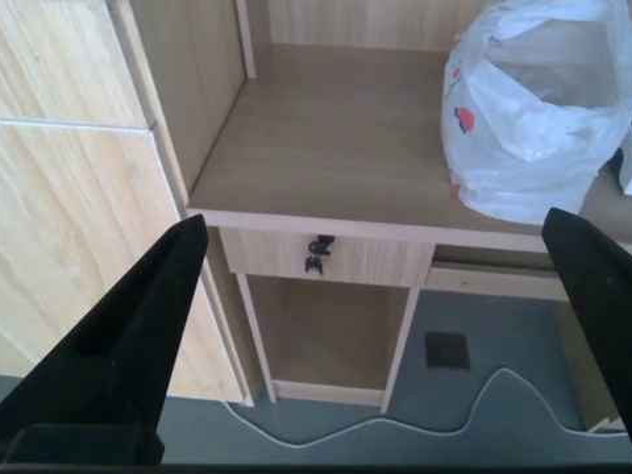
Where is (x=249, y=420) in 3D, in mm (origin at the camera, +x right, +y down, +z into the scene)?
(-155, 435, 1018)

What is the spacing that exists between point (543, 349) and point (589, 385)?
0.471ft

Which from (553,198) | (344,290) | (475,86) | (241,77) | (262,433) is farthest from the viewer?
(344,290)

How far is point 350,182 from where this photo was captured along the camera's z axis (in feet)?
1.887

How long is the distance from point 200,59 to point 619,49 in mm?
528

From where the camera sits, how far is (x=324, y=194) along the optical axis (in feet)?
1.839

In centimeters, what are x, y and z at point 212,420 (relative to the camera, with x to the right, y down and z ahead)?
(-24.1, 43.3, 101.8)

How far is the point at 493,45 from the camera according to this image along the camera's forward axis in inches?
24.57

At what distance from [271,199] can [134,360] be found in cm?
47.4

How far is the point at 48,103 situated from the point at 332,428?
34.16 inches

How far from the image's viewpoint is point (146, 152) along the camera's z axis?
487 millimetres

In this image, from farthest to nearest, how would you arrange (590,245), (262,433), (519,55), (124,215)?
(262,433) → (519,55) → (124,215) → (590,245)

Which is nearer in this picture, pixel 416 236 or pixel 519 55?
pixel 416 236

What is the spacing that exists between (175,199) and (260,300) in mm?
300

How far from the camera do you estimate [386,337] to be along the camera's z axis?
997mm

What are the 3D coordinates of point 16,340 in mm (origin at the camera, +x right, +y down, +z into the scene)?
(-589, 204, 869)

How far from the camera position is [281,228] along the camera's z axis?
21.39 inches

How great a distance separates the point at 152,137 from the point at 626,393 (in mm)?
475

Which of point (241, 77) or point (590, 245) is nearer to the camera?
point (590, 245)

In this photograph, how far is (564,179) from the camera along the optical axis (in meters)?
0.469

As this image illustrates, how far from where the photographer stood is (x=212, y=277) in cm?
65.5

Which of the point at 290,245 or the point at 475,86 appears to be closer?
the point at 475,86

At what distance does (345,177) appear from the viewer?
1.906ft
